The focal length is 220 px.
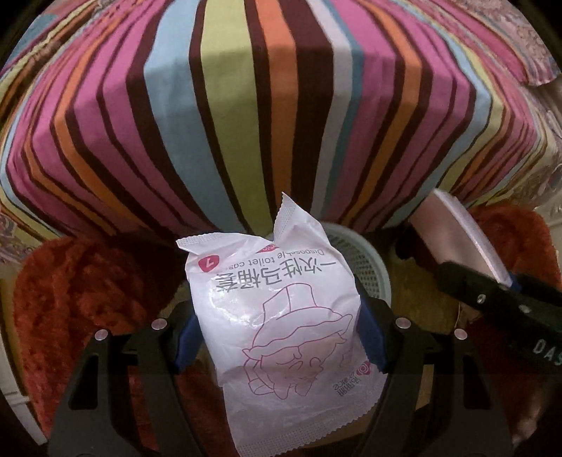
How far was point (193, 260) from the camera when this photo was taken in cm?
9.7

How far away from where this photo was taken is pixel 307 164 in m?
0.196

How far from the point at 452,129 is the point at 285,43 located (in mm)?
186

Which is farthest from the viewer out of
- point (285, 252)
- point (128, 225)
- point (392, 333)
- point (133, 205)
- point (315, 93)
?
point (128, 225)

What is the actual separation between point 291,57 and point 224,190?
0.145 metres

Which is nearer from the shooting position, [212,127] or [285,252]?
[285,252]

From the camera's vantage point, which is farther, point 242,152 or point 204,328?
point 242,152

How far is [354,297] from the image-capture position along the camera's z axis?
0.083 meters

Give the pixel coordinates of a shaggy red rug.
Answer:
(81, 288)

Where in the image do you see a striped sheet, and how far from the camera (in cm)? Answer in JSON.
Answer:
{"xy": [246, 105], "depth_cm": 12.9}

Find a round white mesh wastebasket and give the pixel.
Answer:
(365, 260)

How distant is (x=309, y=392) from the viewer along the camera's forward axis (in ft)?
0.231

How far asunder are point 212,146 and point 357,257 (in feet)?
0.948

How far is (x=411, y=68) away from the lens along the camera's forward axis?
10.5 cm

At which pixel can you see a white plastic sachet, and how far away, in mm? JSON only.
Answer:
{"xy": [281, 334], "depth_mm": 75}

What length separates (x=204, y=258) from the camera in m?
0.098

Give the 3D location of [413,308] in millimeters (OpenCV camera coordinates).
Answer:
(367, 222, 486)

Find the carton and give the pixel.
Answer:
(457, 232)

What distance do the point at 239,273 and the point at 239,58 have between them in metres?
0.122

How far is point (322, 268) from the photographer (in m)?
0.089

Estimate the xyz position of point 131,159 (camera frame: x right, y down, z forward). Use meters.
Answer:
(-0.127, -0.059, 0.147)

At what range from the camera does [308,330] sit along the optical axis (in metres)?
0.076
